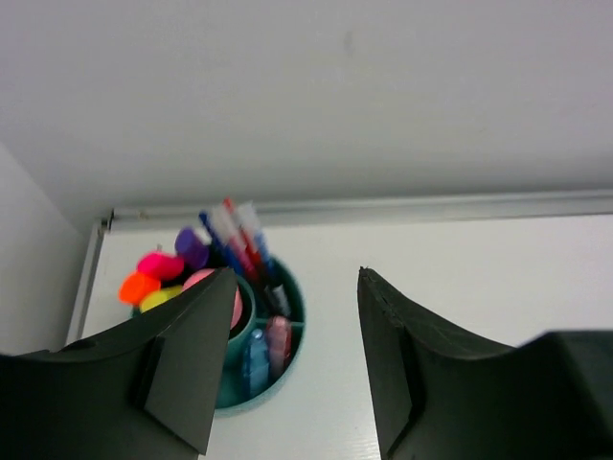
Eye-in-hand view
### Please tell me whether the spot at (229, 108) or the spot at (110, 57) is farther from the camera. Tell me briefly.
Farther: the spot at (229, 108)

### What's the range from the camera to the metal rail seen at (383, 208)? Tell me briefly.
It's roughly 21 inches from the lens.

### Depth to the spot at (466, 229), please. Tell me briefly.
It's roughly 20 inches from the lens.

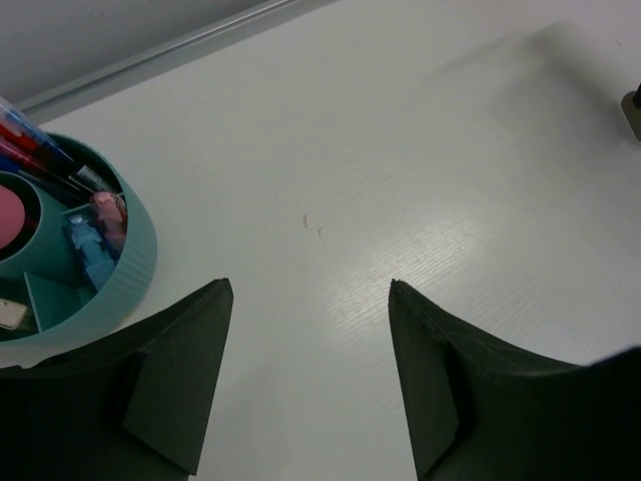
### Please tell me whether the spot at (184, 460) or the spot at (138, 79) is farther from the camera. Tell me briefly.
Farther: the spot at (138, 79)

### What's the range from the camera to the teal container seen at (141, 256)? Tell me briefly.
It's roughly 11 inches from the lens.

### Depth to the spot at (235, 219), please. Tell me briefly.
It's roughly 15 inches from the lens.

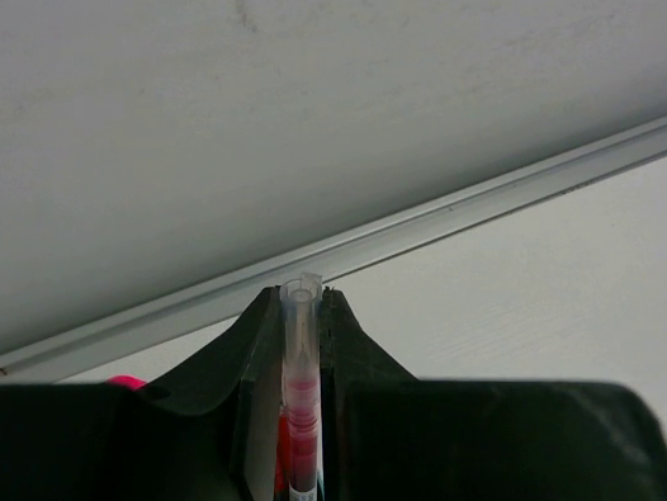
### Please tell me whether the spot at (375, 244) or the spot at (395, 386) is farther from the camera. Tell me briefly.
Farther: the spot at (375, 244)

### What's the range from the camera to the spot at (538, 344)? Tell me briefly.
It's roughly 15 inches from the lens.

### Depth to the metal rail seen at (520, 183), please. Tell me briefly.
It's roughly 20 inches from the lens.

